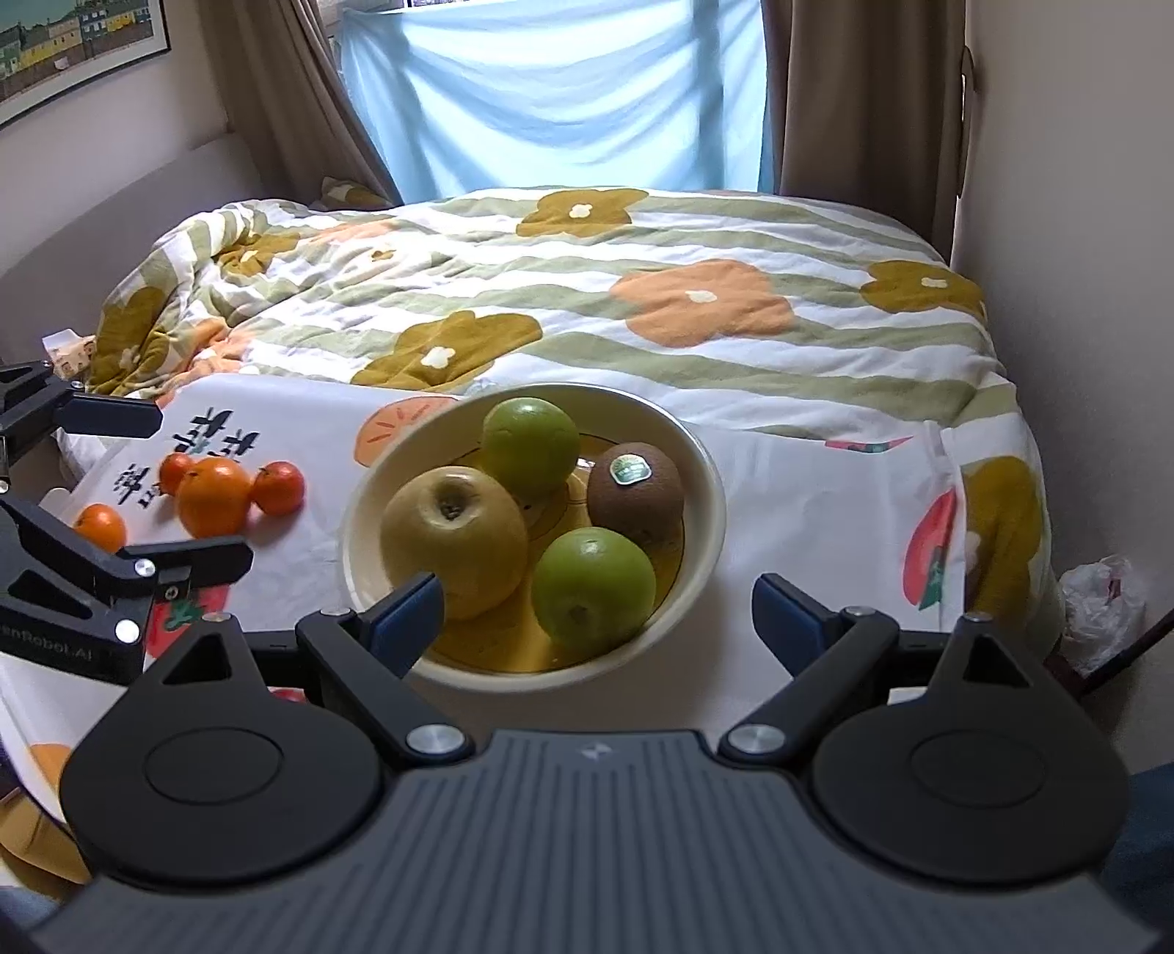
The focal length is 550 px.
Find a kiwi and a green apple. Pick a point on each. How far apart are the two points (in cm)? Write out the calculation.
Kiwi: pixel (642, 505), depth ≈ 26.0 cm
Green apple: pixel (593, 584), depth ≈ 21.6 cm
Difference in the image plane ≈ 3.6 cm
Depth difference = 26.0 - 21.6 = 4.4 cm
Total distance = √(difference in the image plane² + depth difference²) = √(3.6² + 4.4²) = 5.7 cm
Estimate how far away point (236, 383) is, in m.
0.473
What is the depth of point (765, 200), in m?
1.071
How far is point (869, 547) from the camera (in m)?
0.266
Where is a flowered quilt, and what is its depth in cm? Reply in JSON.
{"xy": [760, 312], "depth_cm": 78.9}
